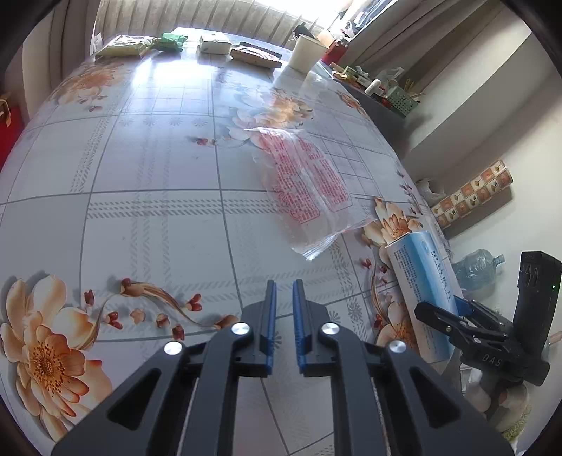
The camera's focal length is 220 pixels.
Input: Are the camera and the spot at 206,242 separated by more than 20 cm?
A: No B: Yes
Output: A
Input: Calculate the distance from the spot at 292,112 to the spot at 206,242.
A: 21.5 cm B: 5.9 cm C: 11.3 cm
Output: A
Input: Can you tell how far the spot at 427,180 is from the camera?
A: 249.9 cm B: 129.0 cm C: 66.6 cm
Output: B
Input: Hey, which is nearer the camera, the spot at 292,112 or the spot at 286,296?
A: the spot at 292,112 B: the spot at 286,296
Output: B
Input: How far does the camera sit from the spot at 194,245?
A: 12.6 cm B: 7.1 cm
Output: A
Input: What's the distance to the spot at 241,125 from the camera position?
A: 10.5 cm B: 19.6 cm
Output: B
